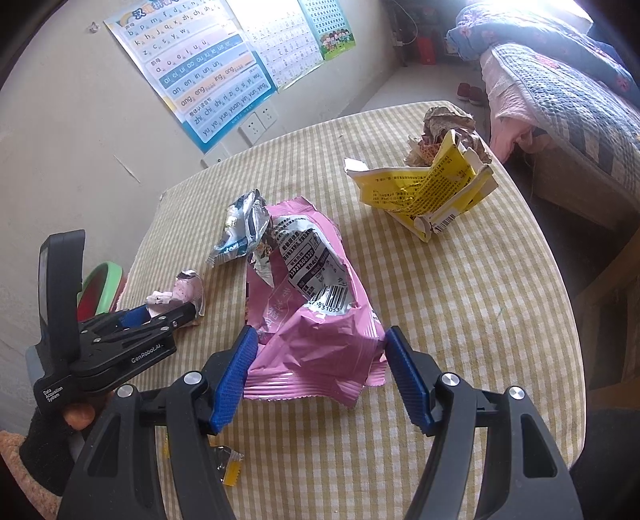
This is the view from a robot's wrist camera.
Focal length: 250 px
<question>From the camera, how far is the spot at pixel column 359, row 409?
1: 5 inches 2: 22 inches 3: 11 inches</question>
<answer>1</answer>
<question>From the camera, how far is the spot at pixel column 317, row 481?
1: 3 inches 2: 5 inches</question>
<answer>2</answer>
<question>From the camera, how far is the spot at pixel column 274, row 391?
1: 2 inches 2: 4 inches</question>
<answer>2</answer>
